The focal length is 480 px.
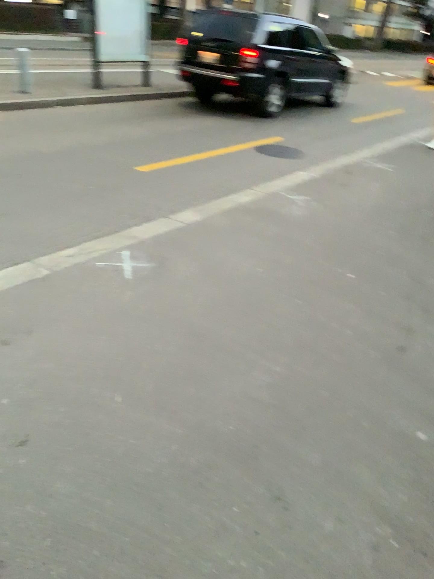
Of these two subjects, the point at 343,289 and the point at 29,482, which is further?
the point at 343,289

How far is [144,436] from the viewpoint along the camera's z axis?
5.94 feet

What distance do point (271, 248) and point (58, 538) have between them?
2484 mm

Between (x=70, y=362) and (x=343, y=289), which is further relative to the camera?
(x=343, y=289)

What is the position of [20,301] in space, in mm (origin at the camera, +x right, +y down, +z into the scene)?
(-1073, 96, 2625)

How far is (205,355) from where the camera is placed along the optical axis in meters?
2.30

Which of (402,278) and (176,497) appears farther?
(402,278)

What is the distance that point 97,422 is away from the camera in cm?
185

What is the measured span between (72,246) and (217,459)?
221cm

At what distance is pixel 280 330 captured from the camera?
254 cm

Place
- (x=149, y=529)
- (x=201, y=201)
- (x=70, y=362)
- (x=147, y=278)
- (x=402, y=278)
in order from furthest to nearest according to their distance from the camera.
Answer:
(x=201, y=201)
(x=402, y=278)
(x=147, y=278)
(x=70, y=362)
(x=149, y=529)

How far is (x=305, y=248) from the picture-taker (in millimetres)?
3549

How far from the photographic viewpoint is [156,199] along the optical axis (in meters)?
4.66

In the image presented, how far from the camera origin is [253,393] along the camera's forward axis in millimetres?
2064

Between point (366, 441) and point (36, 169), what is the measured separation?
4.37 meters

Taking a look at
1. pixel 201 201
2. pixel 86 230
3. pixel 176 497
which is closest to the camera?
pixel 176 497

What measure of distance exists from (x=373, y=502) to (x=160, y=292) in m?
1.64

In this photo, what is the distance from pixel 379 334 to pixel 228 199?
2552mm

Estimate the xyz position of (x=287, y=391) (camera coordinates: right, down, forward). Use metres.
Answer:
(0.31, 0.47, 2.10)

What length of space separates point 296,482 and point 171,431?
0.49 meters

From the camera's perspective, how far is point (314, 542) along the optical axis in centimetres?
146

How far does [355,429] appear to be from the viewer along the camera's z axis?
1.90m

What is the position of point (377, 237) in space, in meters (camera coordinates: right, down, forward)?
(1.32, -0.37, 3.93)
